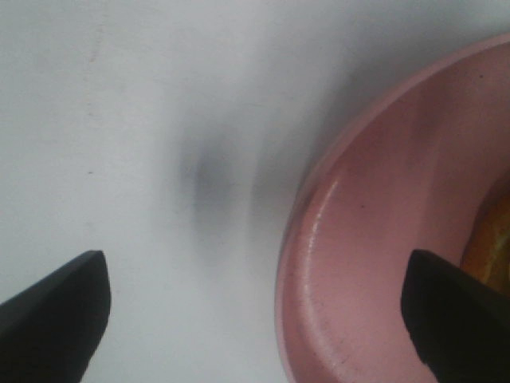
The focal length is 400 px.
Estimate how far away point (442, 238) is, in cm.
18.6
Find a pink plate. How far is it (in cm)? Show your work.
Location: (374, 240)
Opposite edges: (311, 173), (470, 235)
Span in pixels = sqrt((470 - 311)^2 + (235 - 173)^2) = 171 px
Real span: about 8.0 cm
Depth = focal length * real span / span in pixels = 400 * 8.0 / 171 = 18.7 cm
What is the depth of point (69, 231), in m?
0.181
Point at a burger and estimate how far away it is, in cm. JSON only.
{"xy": [490, 246], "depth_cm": 18.0}
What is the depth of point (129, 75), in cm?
16.7
